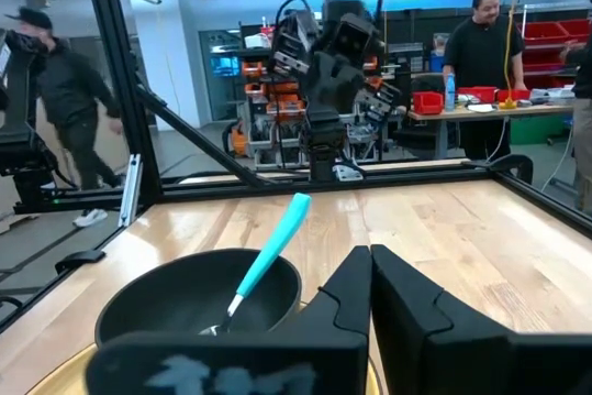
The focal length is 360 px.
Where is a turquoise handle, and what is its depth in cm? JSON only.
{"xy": [293, 218], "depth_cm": 32.8}
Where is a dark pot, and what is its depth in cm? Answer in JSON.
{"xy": [174, 300], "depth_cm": 31.7}
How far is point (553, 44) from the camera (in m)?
4.01
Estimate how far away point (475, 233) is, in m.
0.53
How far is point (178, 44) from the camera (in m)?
4.62
